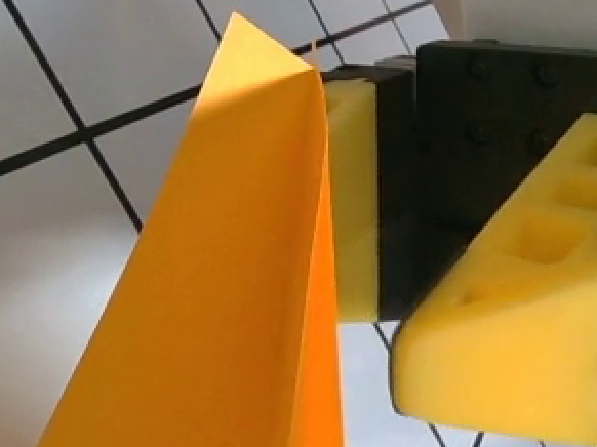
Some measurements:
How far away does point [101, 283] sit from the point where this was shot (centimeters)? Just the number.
22.8

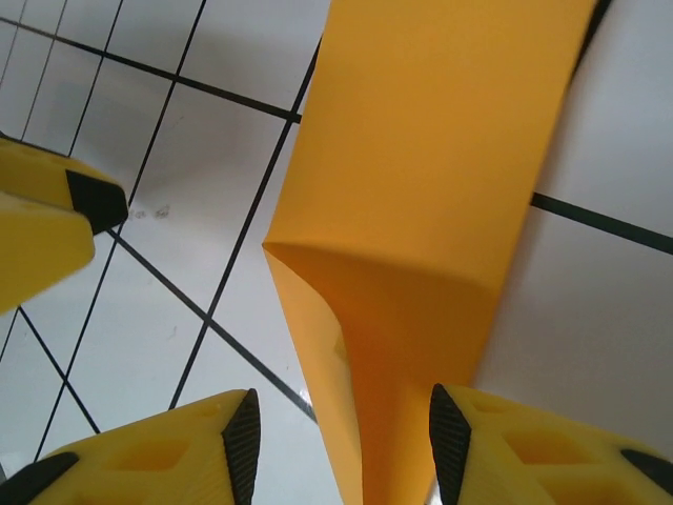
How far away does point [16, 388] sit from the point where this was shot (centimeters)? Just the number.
30.4

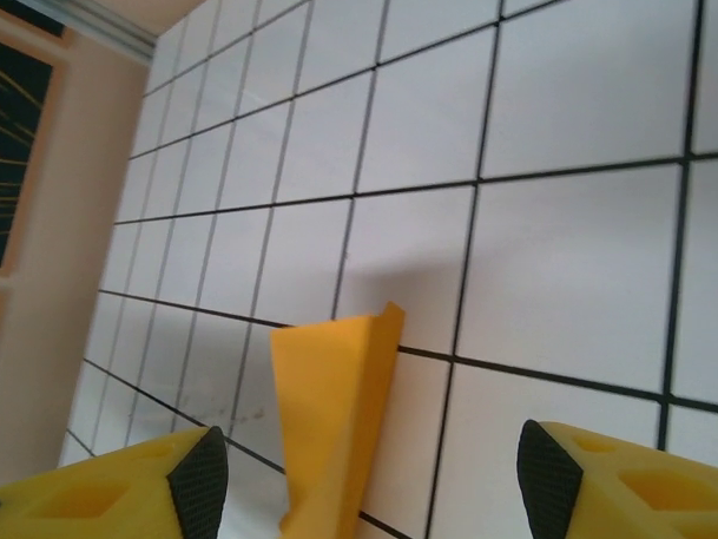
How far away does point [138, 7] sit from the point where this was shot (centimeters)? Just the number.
68.5

